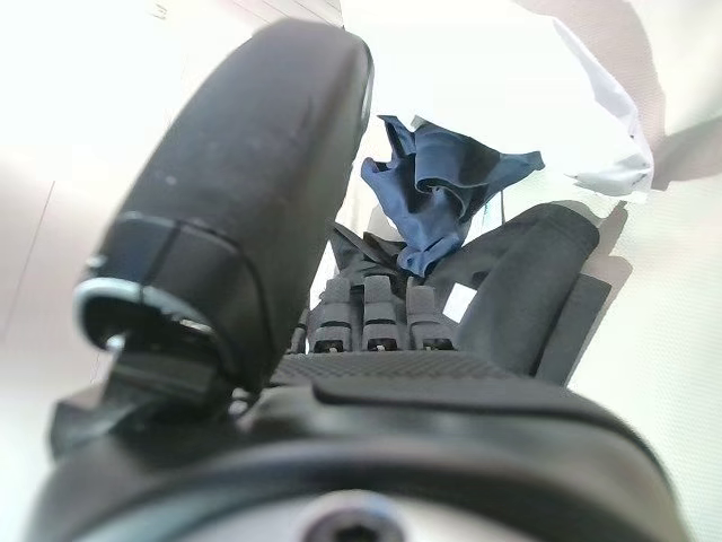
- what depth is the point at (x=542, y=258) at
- Roughly 0.267 metres.
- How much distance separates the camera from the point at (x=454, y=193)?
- It's 0.355 metres away.
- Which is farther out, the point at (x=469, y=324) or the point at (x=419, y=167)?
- That's the point at (x=419, y=167).
